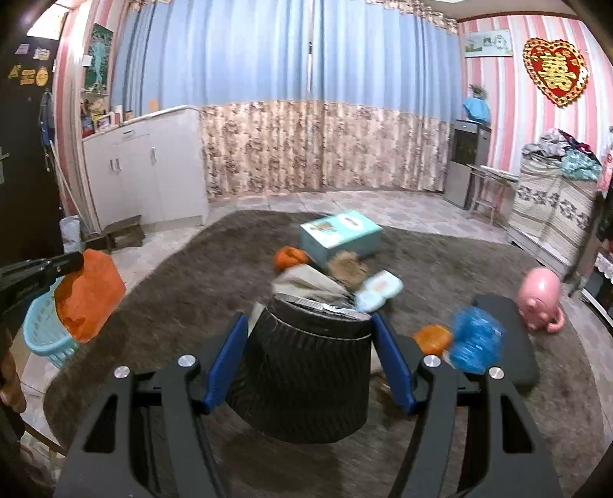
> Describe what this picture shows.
A gripper's view of a dark surface scattered with assorted items, in a room with long curtains, striped walls and white cabinets.
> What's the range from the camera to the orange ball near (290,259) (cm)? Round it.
34 cm or so.
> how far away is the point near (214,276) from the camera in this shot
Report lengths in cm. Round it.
34 cm.
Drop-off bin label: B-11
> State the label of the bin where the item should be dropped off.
B-11
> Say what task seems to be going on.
Picking up and sorting scattered items
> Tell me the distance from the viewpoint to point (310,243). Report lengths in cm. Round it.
36 cm, roughly.
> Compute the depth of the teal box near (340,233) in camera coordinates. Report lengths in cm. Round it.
That's 36 cm.
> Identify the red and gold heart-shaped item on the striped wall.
It is a heart-shaped wall decoration with a Chinese-style character on it.
